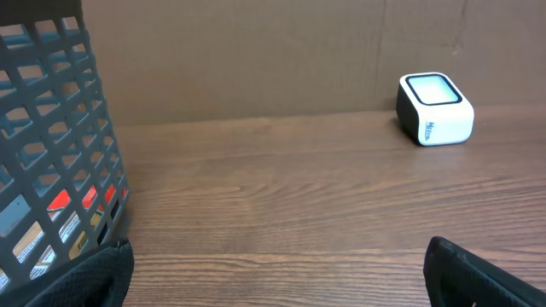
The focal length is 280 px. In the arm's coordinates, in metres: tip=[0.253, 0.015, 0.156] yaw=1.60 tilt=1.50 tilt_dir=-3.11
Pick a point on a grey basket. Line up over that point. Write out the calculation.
Grey basket: at (63, 179)
Where the gripper would land: below the image
Offset right in the image ≈ -0.162 m
Offset up in the image ≈ 0.105 m
Image right, in the arm's axes = (cos(yaw), sin(yaw)) = (cos(1.60), sin(1.60)) = (-0.029, 1.000)
Image up, in the arm's axes = (-sin(yaw), cos(yaw)) = (-1.000, -0.029)
Move = offset right · image right + offset up · image up = -0.162 · (-0.029, 1.000) + 0.105 · (-1.000, -0.029) = (-0.100, -0.165) m
New position = tip + move = (0.253, 0.015) + (-0.100, -0.165) = (0.153, -0.150) m
Distance to move = √((-0.100)² + (-0.165)²) = 0.193 m
Already lined up (within 0.02 m)? 0.193 ≥ 0.02, so no
